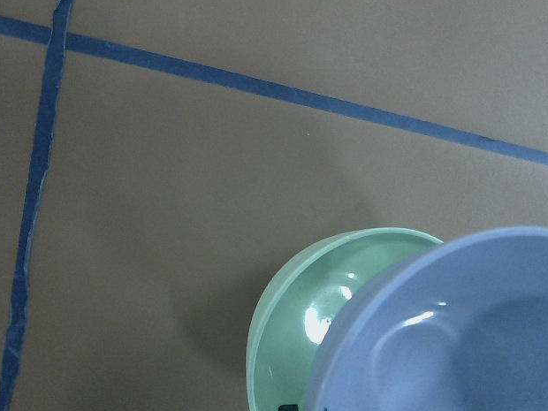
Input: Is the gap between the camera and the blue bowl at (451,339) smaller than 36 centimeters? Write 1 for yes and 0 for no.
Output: 1
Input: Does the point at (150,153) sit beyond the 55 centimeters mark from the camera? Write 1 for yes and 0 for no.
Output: 0
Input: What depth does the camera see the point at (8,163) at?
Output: 21.6 centimeters.
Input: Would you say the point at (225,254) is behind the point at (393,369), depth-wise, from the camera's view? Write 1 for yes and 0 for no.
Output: 1
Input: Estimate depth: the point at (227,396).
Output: About 26.2 centimeters.
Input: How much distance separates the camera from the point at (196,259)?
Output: It's 24.7 centimeters away.
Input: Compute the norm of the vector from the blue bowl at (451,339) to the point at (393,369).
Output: About 3.1 centimeters apart.
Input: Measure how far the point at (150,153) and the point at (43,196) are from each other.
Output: Estimated: 6.1 centimeters.
